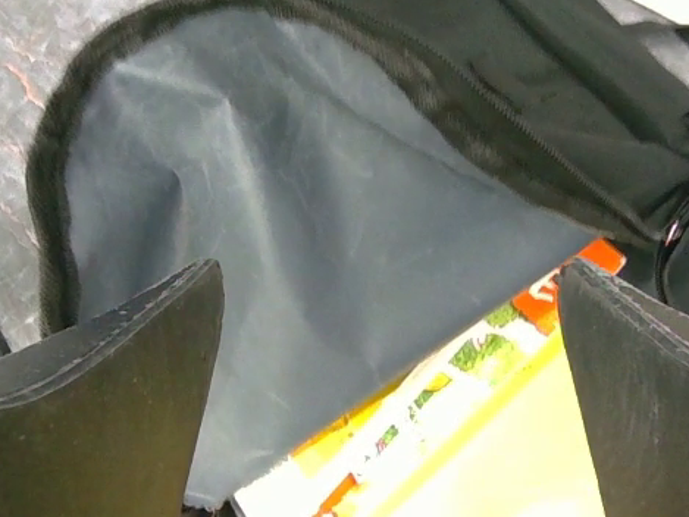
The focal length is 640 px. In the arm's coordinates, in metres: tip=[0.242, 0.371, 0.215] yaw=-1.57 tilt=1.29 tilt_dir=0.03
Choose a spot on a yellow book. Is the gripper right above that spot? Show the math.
Yellow book: at (497, 461)
Spot straight below the gripper: (419, 345)
Gap right in the image ≈ 0.030 m
Gap up in the image ≈ -0.040 m
Image right, in the arm's axes = (cos(yaw), sin(yaw)) = (cos(-1.57), sin(-1.57)) = (0.001, -1.000)
Image up, in the arm's axes = (-sin(yaw), cos(yaw)) = (1.000, 0.001)
Move = gap right × image right + gap up × image up = 0.030 × (0.001, -1.000) + (-0.040) × (1.000, 0.001) = (-0.040, -0.030) m
New position = tip + move = (0.242, 0.371) + (-0.040, -0.030) = (0.202, 0.341) m
Distance to move = √((-0.040)² + (-0.030)²) = 0.050 m
Lined up (within 0.02 m)? 0.050 ≥ 0.02, so no
